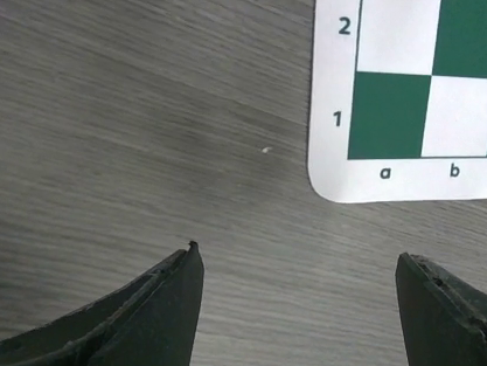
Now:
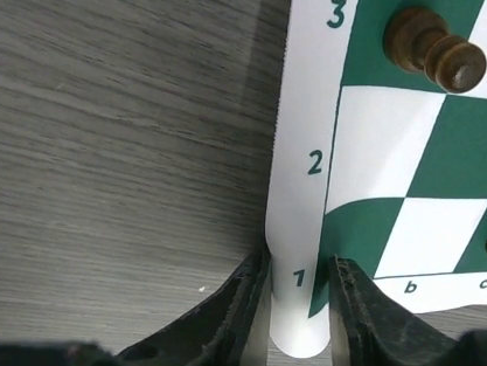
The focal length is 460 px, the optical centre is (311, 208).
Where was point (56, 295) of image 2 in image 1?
[155, 141]
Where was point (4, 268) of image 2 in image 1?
[122, 109]
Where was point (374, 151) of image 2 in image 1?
[386, 25]
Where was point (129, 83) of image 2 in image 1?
out of view
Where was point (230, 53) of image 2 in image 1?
out of view
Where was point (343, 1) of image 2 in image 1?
out of view
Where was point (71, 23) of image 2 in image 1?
out of view
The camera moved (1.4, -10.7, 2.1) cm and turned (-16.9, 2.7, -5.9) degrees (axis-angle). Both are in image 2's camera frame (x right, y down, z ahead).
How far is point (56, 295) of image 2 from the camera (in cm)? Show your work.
In image 1: (155, 141)
Lens distortion: small
Corrected for the turn = (155, 141) rotated by (16.9, -2.7, 5.9) degrees = (129, -31)
Disparity in y = -31 - 295 = -326 px
Pixels from centre = -31 - 208 = -239 px
Depth = (focal length × move down - pixels from centre × move ahead) / disparity = (460 × (-10.7) - (-239) × 2.1) / (-326) = (-4922 - (-501.9)) / (-326) = -4420.1 / (-326) = 13.6 cm
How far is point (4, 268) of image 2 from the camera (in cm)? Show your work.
In image 1: (122, 109)
Lens distortion: too large to triangulate
Estimated depth ≈ 12.5 cm
